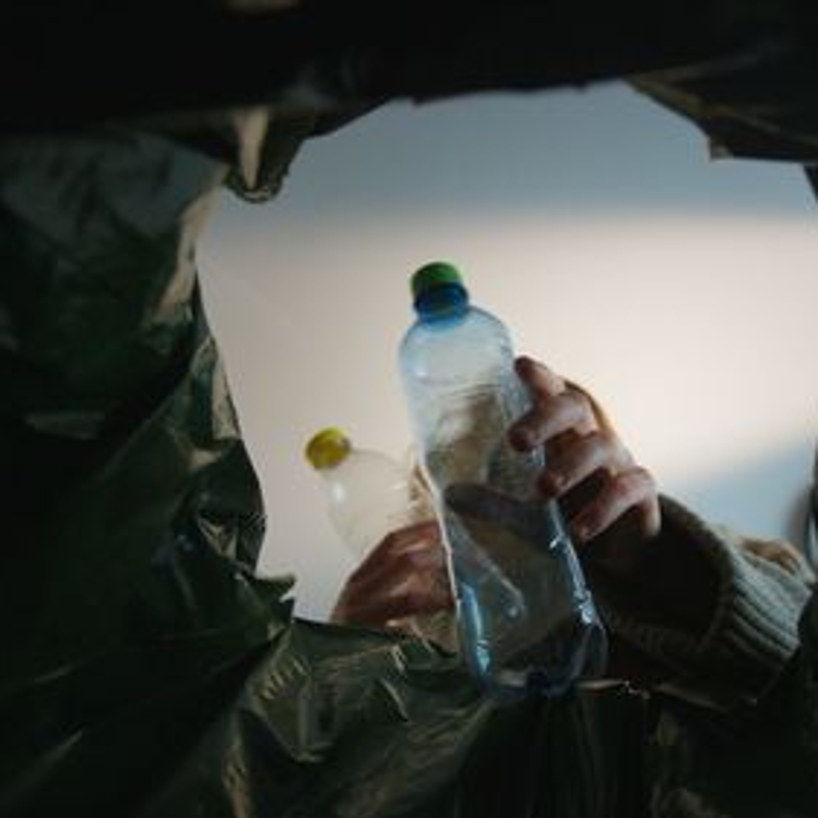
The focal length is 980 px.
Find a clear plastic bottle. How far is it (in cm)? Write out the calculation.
Pixel: (493, 499)
Edges: (426, 266), (548, 694)
Size in the image = √((548 − 426)² + (694 − 266)²) = 445 px
Physical size ≈ 21.5 cm
Depth = focal length × physical size / size in the image = 980 × 21.5 / 445 = 47.3 cm
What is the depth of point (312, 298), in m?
0.71
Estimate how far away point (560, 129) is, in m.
0.68
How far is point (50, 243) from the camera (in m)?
0.24
